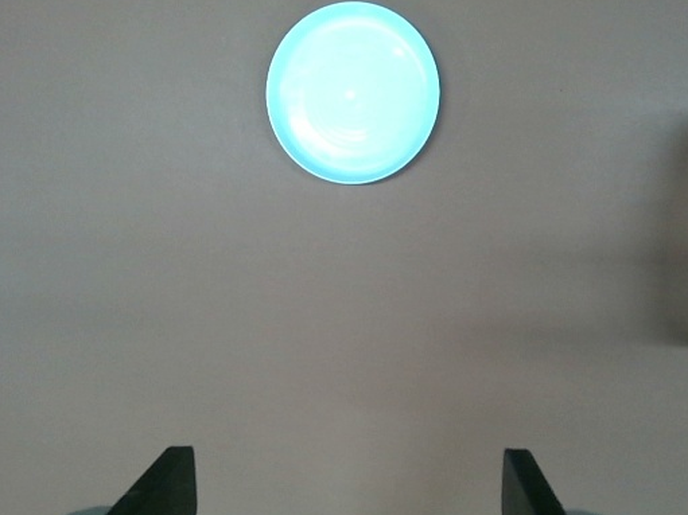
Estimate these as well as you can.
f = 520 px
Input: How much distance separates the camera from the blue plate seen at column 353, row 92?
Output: Its depth is about 22.4 in.
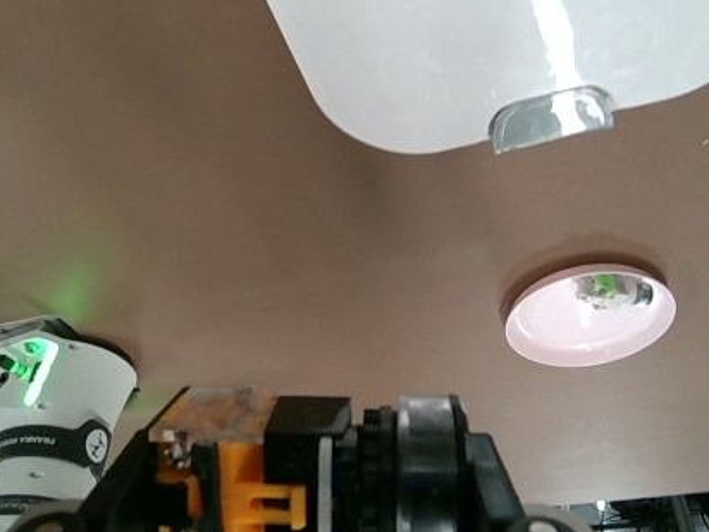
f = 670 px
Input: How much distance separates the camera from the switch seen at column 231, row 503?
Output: Its depth is about 5.1 in.
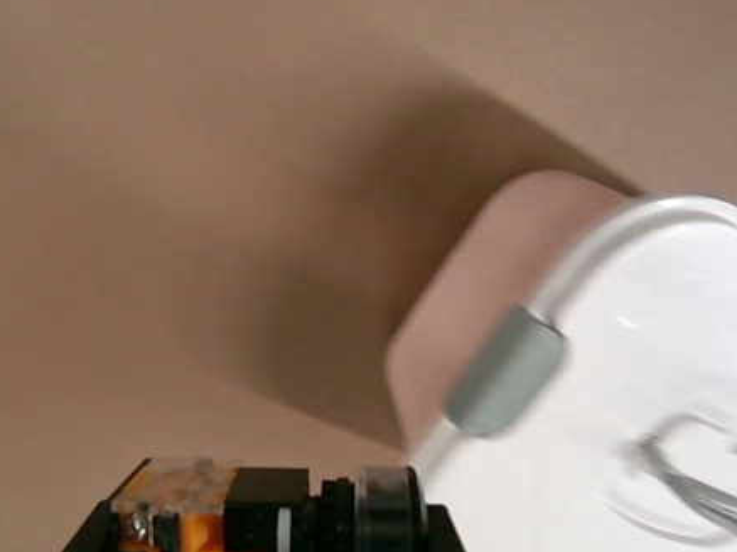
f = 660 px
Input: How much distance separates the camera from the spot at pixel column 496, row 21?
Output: Its depth is about 15.6 in.
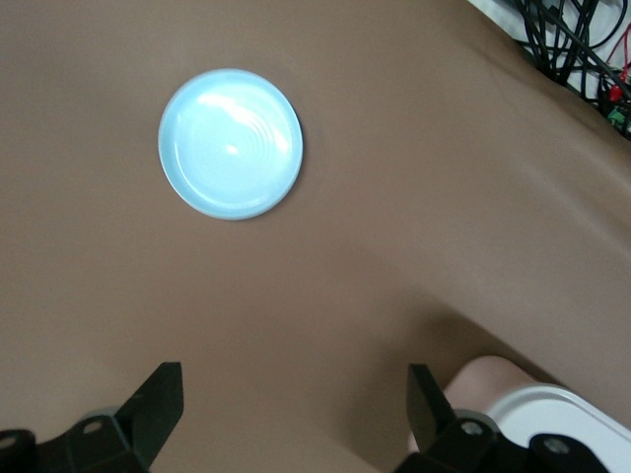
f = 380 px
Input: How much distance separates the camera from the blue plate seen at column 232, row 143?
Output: Its depth is about 19.6 in.
